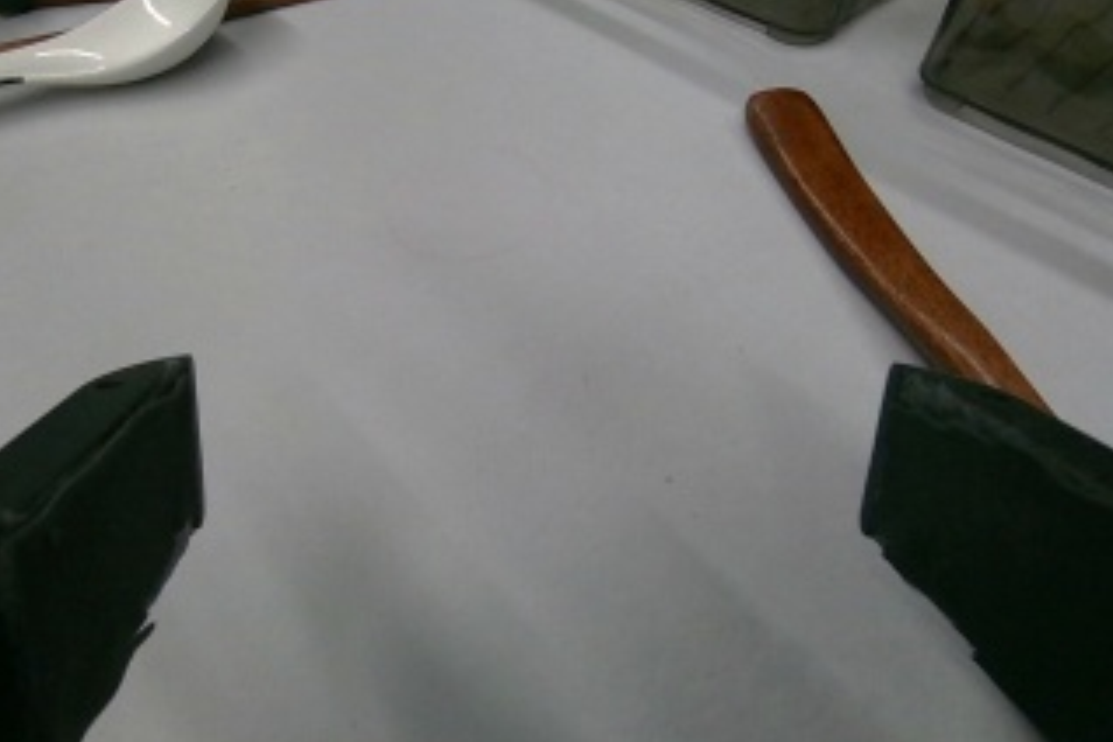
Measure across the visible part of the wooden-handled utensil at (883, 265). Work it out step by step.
Real size ≈ 1.3 cm
Opposite edges: (859, 284), (911, 244)
Apparent size = √((911 − 859)² + (284 − 244)²) = 66 px
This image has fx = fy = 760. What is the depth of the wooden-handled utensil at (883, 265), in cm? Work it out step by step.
Distance from the camera = focal length × real size / apparent size = 760 × 1.3 / 66 = 15.0 cm
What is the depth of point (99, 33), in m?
0.222
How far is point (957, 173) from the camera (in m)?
0.168
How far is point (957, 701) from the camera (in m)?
0.106
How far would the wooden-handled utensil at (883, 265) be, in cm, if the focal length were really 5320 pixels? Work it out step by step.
Distance from the camera = focal length × real size / apparent size = 5320 × 1.3 / 66 = 104.8 cm
